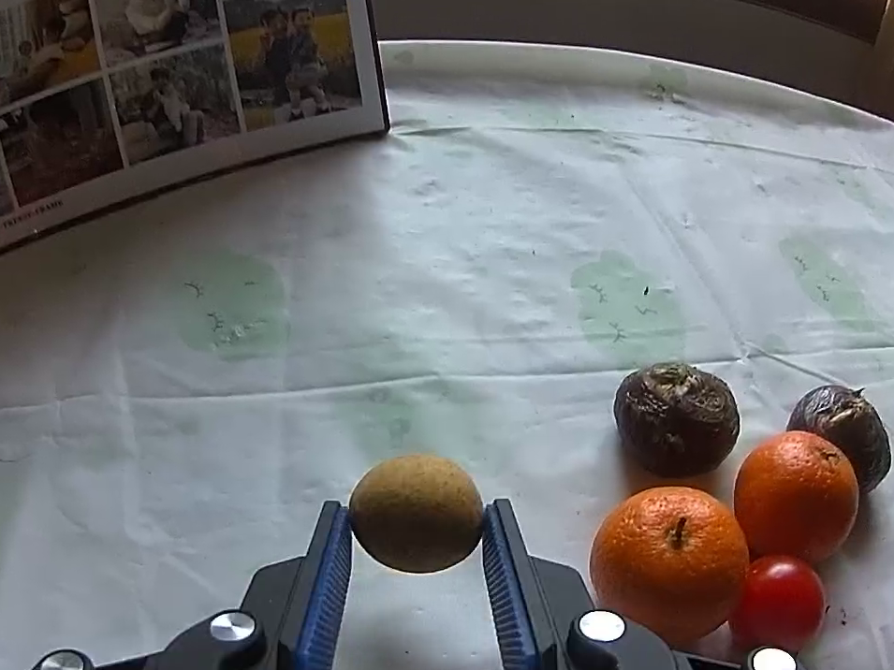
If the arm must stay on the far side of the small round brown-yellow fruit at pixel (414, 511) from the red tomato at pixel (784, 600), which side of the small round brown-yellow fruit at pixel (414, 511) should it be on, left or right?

Left

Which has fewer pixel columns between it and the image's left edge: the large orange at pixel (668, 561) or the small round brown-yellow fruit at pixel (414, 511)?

The small round brown-yellow fruit

